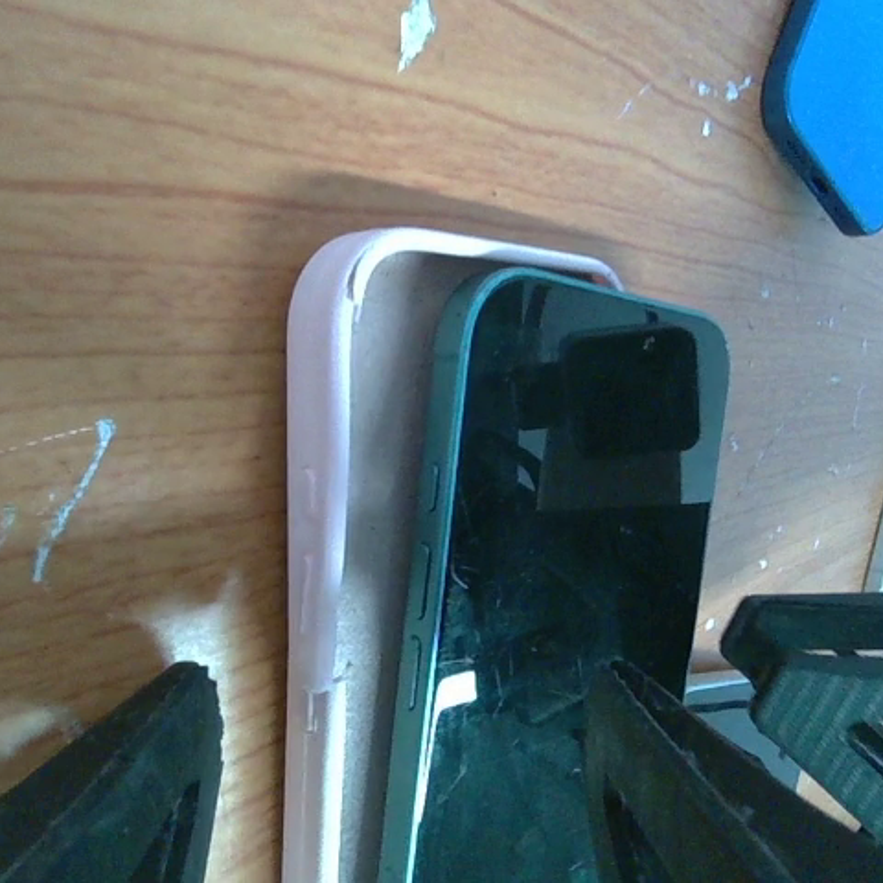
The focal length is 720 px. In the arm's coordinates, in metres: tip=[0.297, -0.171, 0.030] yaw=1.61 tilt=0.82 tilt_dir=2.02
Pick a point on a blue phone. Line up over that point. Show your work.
Blue phone: at (858, 65)
Spot straight below the gripper: (351, 681)
Offset right in the picture ~ 0.187 m
Offset up in the picture ~ 0.126 m
Picture right, in the arm's axes = (cos(yaw), sin(yaw)) = (cos(1.61), sin(1.61)) = (-0.039, 0.999)
Picture up, in the arm's axes = (-sin(yaw), cos(yaw)) = (-0.999, -0.039)
Move = offset right * picture right + offset up * picture up = 0.187 * (-0.039, 0.999) + 0.126 * (-0.999, -0.039) = (-0.133, 0.182) m
New position = tip + move = (0.297, -0.171) + (-0.133, 0.182) = (0.164, 0.011) m
Distance to move = sqrt((-0.133)**2 + 0.182**2) = 0.225 m
Lined up already (within 0.02 m)? 0.225 >= 0.02, so no
